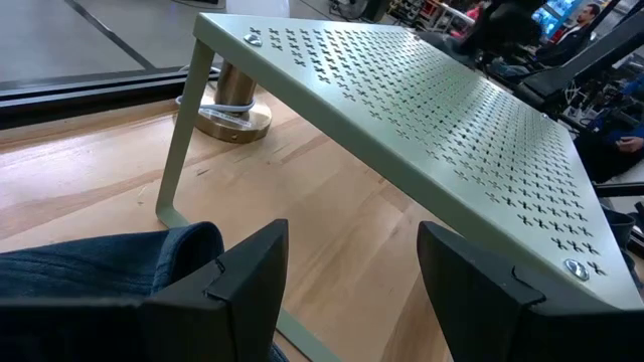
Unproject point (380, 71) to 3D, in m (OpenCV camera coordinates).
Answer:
(0.037, -0.073, 0.212)

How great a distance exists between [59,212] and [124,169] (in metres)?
0.059

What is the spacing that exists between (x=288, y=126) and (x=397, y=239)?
0.199 meters

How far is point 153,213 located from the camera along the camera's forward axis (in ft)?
0.819

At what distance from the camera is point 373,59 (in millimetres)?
227

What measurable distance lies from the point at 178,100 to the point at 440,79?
27.7cm

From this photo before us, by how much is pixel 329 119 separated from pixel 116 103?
267 mm

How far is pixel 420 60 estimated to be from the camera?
28.0 cm

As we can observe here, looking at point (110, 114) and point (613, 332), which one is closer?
point (613, 332)

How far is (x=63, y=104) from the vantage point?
0.276 metres

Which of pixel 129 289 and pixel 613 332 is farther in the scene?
pixel 129 289

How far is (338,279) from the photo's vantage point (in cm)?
27.7

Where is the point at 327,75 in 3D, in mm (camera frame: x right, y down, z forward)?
(2, -57, 172)

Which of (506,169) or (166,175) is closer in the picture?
(506,169)

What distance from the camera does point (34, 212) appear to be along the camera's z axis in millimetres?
213

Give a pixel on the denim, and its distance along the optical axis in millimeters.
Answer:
(101, 266), 182 millimeters

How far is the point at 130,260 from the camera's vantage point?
0.190 m

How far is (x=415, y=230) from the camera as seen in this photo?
369mm
